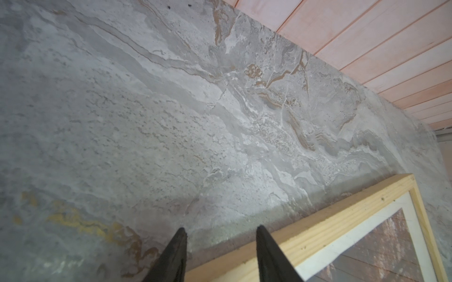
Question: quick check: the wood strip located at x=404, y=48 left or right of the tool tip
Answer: Right.

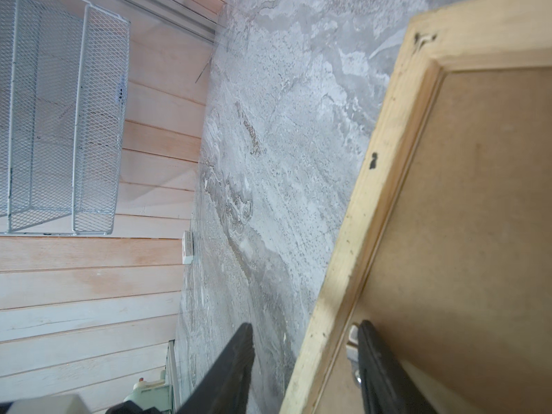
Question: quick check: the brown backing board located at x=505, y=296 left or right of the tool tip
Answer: Right.

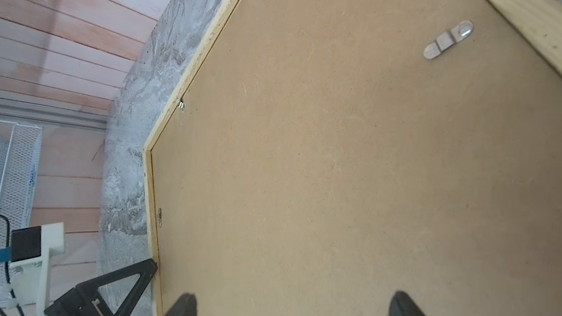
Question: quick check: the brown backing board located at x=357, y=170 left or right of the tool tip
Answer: Right.

